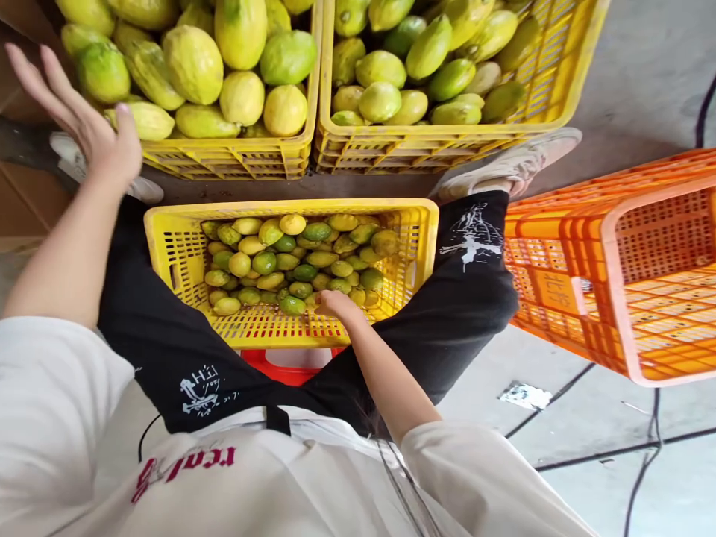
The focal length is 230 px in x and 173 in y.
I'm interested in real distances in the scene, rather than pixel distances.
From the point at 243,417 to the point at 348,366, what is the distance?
0.185 meters

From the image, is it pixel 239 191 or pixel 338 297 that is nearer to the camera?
pixel 338 297

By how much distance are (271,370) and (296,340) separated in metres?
0.126

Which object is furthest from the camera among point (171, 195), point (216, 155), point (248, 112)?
point (171, 195)

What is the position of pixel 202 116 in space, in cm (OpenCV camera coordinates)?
(-21.6, -28.9, 28.2)

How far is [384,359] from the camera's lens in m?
0.343

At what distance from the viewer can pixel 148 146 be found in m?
0.282

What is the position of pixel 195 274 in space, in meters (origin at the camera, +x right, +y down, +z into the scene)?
(-0.380, 0.018, 0.467)

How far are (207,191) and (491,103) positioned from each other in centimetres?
60.6

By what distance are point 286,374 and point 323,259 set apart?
1.129 ft

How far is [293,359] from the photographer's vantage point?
724mm

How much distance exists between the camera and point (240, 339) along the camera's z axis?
42.6 cm

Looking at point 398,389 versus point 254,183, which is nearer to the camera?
point 398,389

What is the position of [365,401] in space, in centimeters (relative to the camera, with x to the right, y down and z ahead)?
(0.8, 26.1, 36.3)

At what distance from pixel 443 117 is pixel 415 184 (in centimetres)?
26.0

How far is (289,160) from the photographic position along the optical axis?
42.8 cm

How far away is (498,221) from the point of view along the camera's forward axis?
55.3cm

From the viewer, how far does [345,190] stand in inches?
24.71

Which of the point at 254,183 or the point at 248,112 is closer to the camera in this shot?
the point at 248,112

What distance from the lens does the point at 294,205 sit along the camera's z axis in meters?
0.367

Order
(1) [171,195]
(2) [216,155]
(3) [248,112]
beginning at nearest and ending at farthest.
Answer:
(3) [248,112] → (2) [216,155] → (1) [171,195]

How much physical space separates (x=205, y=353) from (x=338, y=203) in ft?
1.280

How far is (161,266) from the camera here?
344mm
